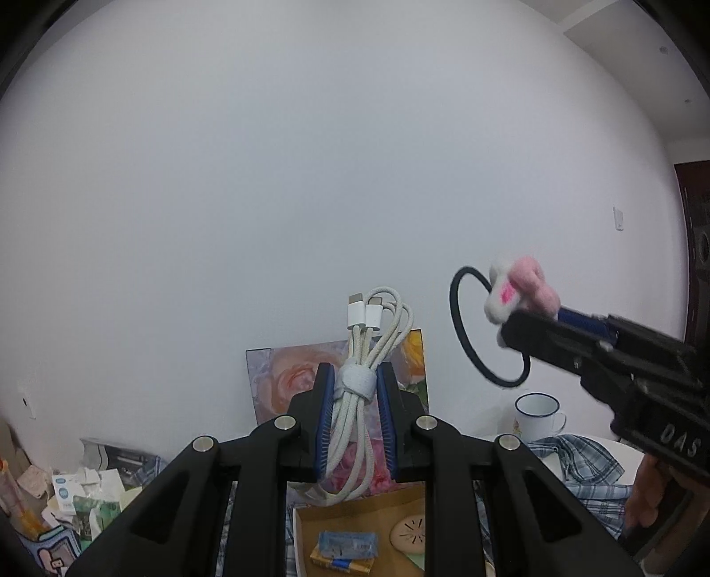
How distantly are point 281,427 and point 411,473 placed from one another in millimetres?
42

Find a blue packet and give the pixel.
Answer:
(349, 544)

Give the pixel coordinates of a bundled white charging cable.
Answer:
[360, 382]

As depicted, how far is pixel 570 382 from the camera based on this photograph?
0.601 m

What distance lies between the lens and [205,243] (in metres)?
0.398

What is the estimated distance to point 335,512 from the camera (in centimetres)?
34.2

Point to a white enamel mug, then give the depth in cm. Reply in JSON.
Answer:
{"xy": [537, 413], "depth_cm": 45.7}

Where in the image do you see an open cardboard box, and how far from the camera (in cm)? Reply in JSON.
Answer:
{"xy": [355, 515], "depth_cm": 34.7}

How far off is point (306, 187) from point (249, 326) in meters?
0.250

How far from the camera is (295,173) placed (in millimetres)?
418

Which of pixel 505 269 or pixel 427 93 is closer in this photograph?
pixel 505 269

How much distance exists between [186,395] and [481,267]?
0.611 meters

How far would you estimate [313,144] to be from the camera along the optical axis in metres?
0.419

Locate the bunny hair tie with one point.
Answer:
[517, 290]

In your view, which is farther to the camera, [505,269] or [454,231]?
[454,231]

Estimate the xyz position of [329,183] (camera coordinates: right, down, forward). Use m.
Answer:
(-0.042, -0.195, 0.430)

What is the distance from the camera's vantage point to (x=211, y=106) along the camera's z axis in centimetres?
37.2

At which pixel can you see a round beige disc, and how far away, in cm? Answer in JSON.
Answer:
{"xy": [408, 531], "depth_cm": 29.0}

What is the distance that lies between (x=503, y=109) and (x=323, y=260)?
1.977 feet

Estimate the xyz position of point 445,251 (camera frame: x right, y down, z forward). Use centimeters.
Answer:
(16.8, -8.8, 47.8)

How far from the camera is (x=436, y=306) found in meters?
0.482

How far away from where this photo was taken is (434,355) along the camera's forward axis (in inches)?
19.26

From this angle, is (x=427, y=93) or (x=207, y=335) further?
(x=427, y=93)
